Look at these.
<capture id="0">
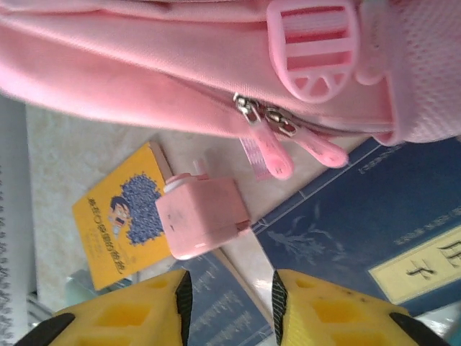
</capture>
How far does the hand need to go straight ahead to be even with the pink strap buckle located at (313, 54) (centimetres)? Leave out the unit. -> 4.5
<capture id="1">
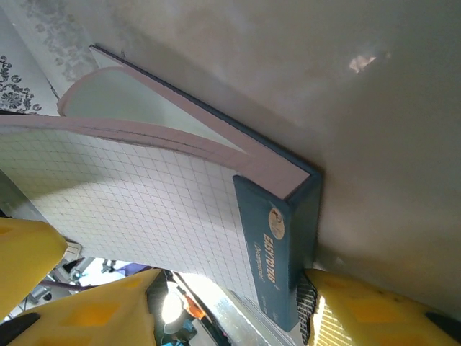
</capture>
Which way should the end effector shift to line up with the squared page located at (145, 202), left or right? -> left
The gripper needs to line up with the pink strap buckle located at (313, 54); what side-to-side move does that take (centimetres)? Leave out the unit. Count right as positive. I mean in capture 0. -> +3.0
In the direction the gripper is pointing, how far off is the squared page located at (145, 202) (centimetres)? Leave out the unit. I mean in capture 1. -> 2.2
